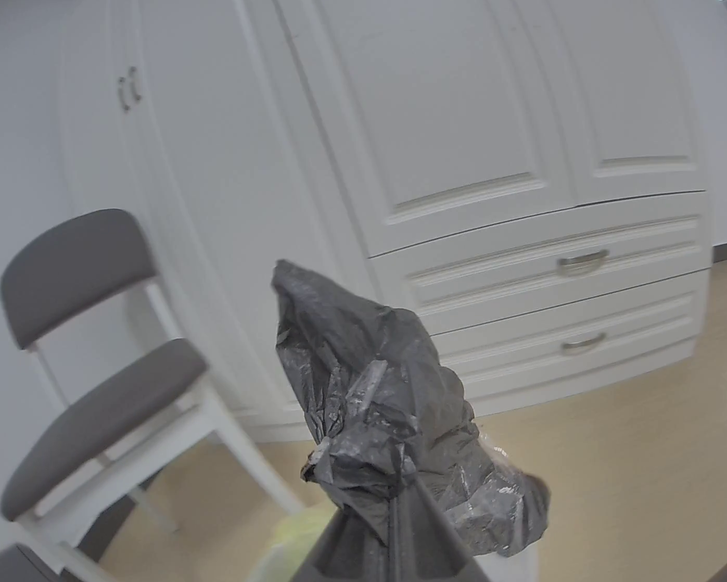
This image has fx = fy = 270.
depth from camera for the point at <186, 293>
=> 605mm
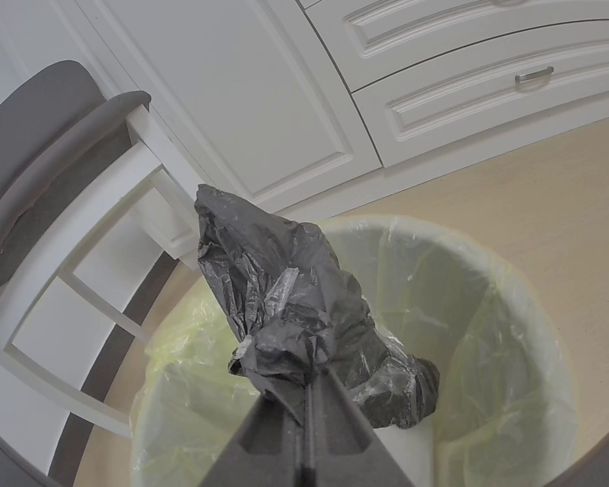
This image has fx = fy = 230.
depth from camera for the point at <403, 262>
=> 130mm
